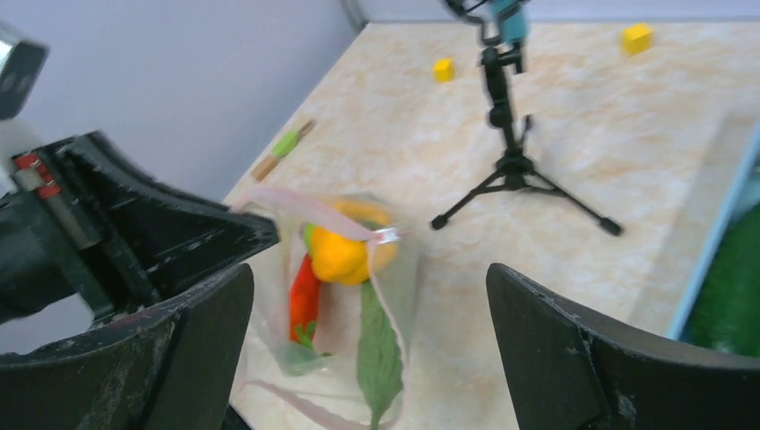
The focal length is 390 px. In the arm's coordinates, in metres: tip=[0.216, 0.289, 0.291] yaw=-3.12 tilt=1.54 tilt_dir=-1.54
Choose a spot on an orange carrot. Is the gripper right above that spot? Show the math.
Orange carrot: at (305, 291)
Going straight down, the gripper lands at: (497, 413)
Offset right in the picture ≈ -0.188 m
Offset up in the picture ≈ 0.138 m
Picture right, in the arm's axes = (cos(yaw), sin(yaw)) = (cos(-3.12), sin(-3.12)) = (-1.000, -0.022)
Picture up, in the arm's axes = (-sin(yaw), cos(yaw)) = (0.022, -1.000)
Move = offset right · picture right + offset up · picture up = -0.188 · (-1.000, -0.022) + 0.138 · (0.022, -1.000) = (0.191, -0.134) m
Target = tip + move = (0.216, 0.289) + (0.191, -0.134) = (0.407, 0.155) m
Length of the move = √(0.191² + (-0.134)²) = 0.233 m
Lined up (within 0.02 m)? 0.233 ≥ 0.02, so no
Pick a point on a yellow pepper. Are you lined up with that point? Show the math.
Yellow pepper: at (339, 254)
Going straight down, the gripper lands at: (497, 413)
Offset right in the picture ≈ -0.101 m
Offset up in the picture ≈ 0.121 m
Picture right, in the arm's axes = (cos(yaw), sin(yaw)) = (cos(-3.12), sin(-3.12)) = (-1.000, -0.022)
Picture up, in the arm's axes = (-sin(yaw), cos(yaw)) = (0.022, -1.000)
Move = offset right · picture right + offset up · picture up = -0.101 · (-1.000, -0.022) + 0.121 · (0.022, -1.000) = (0.104, -0.119) m
Target = tip + move = (0.216, 0.289) + (0.104, -0.119) = (0.320, 0.170) m
Length of the move = √(0.104² + (-0.119)²) = 0.158 m
Lined up (within 0.02 m)? 0.158 ≥ 0.02, so no
